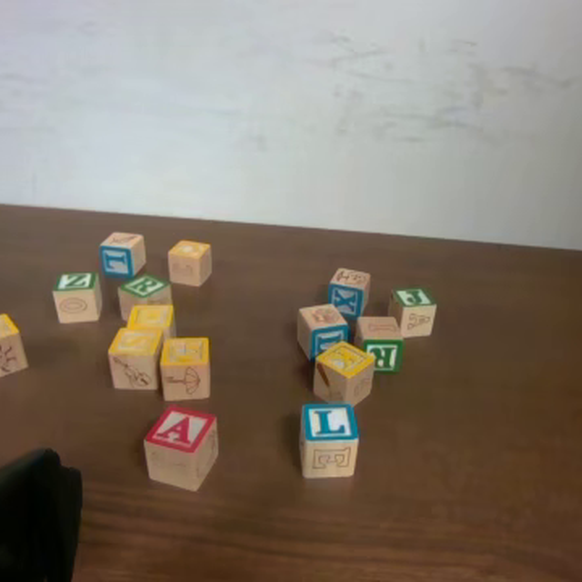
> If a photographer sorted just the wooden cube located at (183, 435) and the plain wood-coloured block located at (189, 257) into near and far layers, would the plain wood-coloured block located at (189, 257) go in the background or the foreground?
the background
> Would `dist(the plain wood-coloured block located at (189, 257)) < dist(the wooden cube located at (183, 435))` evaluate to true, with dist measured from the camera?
no
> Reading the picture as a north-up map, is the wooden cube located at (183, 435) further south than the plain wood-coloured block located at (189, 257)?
yes
